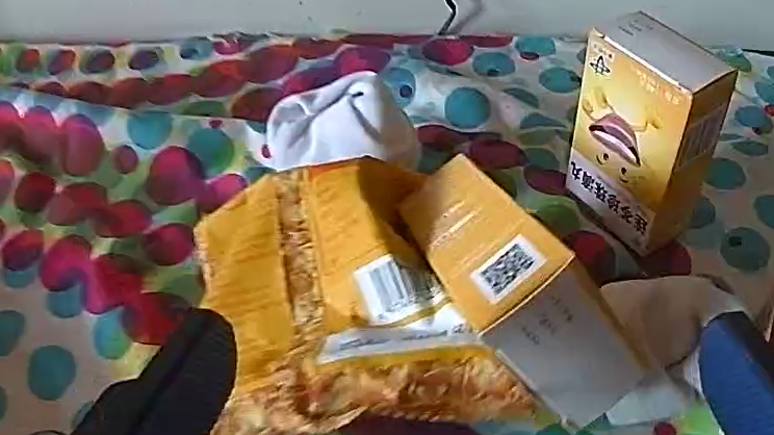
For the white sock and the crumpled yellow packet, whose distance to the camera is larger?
white sock
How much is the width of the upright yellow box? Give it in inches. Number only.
2.2
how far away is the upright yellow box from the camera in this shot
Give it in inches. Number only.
8.9
